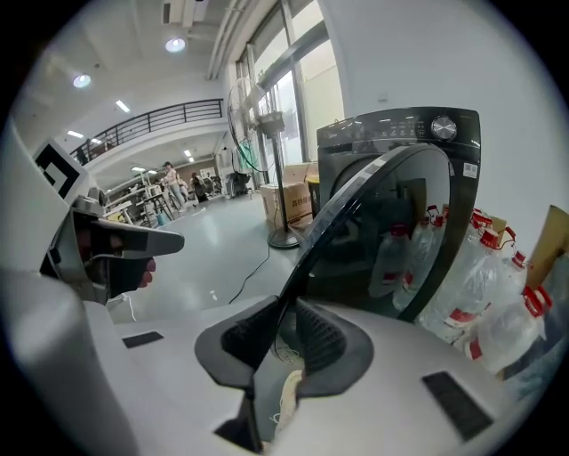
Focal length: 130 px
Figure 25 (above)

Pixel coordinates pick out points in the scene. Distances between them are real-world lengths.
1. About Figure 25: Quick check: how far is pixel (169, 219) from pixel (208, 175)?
354 cm
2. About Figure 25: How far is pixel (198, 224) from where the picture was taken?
226 cm
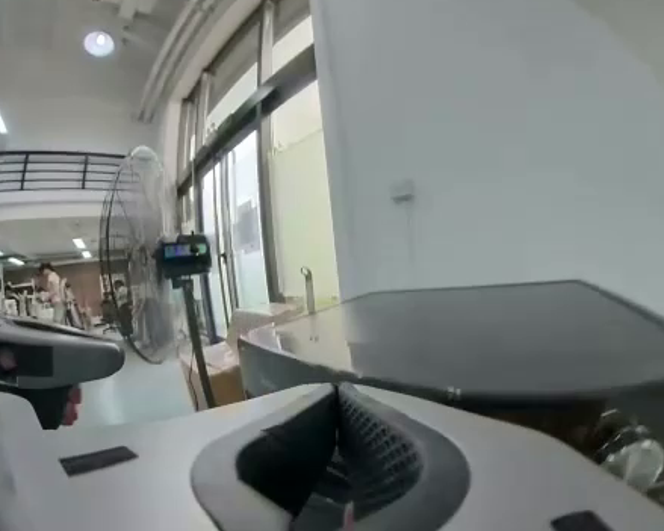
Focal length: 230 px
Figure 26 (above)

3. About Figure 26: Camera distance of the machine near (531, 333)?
20 cm
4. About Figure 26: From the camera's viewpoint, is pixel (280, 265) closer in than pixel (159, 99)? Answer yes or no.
yes
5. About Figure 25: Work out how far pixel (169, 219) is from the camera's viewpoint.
284 cm
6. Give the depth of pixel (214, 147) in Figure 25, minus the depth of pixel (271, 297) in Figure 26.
304 cm
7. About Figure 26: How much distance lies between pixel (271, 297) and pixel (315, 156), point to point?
126 cm
